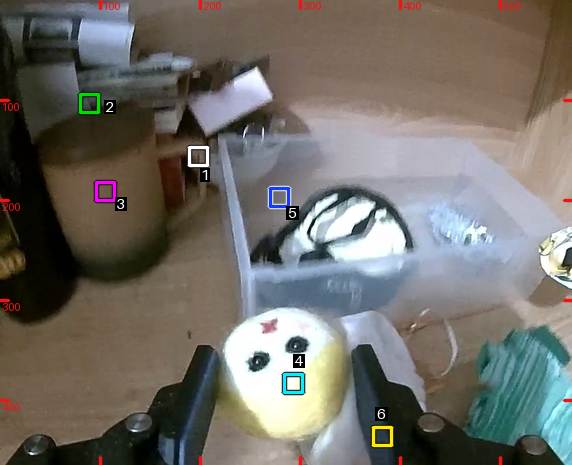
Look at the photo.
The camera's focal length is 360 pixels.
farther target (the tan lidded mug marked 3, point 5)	Point 5
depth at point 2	234 millimetres
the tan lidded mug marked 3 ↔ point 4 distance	177 millimetres
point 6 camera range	71 millimetres
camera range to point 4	98 millimetres
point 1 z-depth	252 millimetres
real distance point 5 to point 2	187 millimetres
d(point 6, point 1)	225 millimetres
